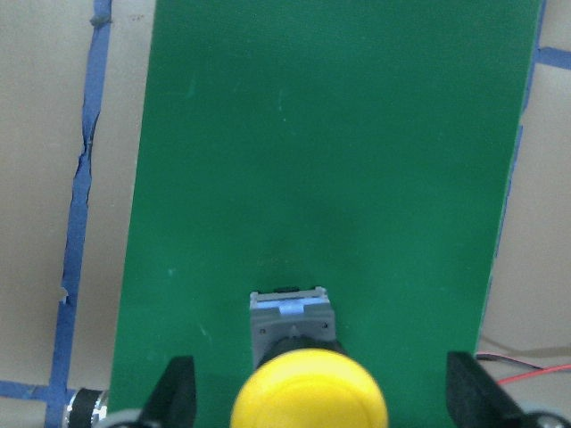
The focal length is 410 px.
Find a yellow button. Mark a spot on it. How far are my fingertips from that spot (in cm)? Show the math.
Where the fingertips would meet: pixel (317, 363), depth ≈ 16.0 cm
Yellow button: pixel (306, 388), depth ≈ 9.6 cm
Forward = object depth - fingertip depth = 9.6 - 16.0 = -6.4 cm
Right of the fingertips ≈ -0.7 cm
Down from the fingertips ≈ -1.7 cm
Total distance = sqrt(forward^2 + right^2 + down^2) = sqrt((-6.4)^2 + (-0.7)^2 + (-1.7)^2) = 6.7 cm
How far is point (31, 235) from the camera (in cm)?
23.2
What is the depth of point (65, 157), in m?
0.229
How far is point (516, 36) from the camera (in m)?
0.164
